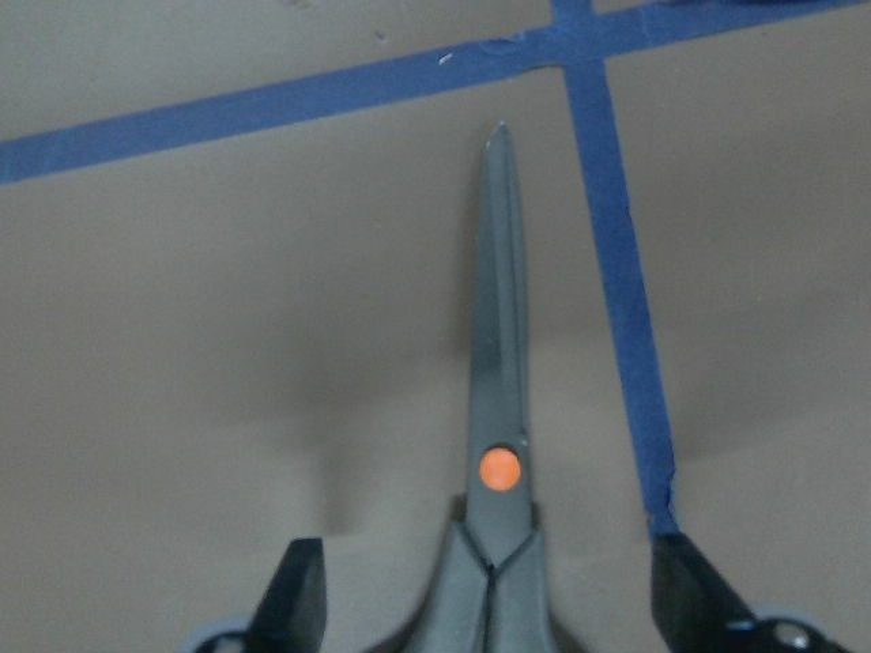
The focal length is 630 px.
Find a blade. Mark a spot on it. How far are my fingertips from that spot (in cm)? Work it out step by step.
Where the fingertips would meet: at (485, 556), depth ≈ 16.0 cm
Blade: at (497, 516), depth ≈ 15.8 cm
Ahead = object depth - fingertip depth = 15.8 - 16.0 = -0.2 cm
Right of the fingertips ≈ 0.3 cm
Down from the fingertips ≈ -1.1 cm
Straight-line distance = √(ahead² + right² + down²) = √((-0.2)² + 0.3² + (-1.1)²) = 1.2 cm
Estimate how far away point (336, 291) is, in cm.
15.7
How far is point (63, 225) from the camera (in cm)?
15.6
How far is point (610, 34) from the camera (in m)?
0.150
